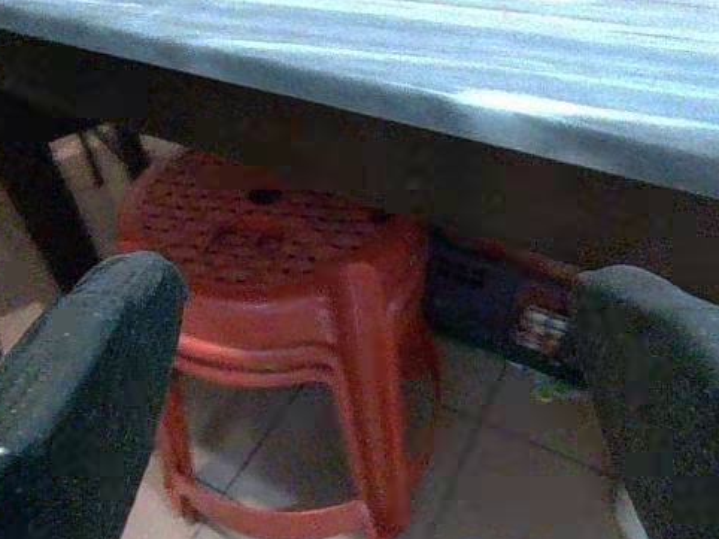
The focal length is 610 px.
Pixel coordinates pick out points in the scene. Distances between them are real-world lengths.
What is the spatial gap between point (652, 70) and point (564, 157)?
51 mm

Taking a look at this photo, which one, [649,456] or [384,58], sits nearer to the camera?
[649,456]

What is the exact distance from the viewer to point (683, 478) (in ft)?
0.244

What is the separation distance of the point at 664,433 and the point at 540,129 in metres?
0.138

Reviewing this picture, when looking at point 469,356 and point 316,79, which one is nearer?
point 316,79

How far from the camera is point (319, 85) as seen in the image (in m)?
0.229

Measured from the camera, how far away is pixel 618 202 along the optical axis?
21.3cm

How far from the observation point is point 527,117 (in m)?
0.198

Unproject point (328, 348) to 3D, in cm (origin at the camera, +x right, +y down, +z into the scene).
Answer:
(-2.7, 6.8, 53.1)

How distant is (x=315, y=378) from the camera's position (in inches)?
21.52

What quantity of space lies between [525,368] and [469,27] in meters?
0.819

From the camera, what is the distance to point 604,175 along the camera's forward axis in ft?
0.688

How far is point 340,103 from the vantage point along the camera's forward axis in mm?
229

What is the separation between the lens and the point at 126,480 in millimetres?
77

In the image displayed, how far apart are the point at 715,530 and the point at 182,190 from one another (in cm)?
58.0

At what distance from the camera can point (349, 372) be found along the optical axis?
0.552m

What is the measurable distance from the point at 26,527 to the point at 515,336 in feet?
3.149

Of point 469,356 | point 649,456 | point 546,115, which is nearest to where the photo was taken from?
point 649,456

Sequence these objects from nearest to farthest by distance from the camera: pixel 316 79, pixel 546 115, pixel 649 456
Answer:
pixel 649 456 → pixel 546 115 → pixel 316 79

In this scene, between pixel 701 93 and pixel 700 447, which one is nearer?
pixel 700 447

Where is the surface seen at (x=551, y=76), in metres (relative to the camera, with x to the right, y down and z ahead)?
(0.067, -0.068, 0.213)

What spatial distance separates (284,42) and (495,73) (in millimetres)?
87

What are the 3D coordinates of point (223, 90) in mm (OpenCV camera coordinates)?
(-66, -86, 288)
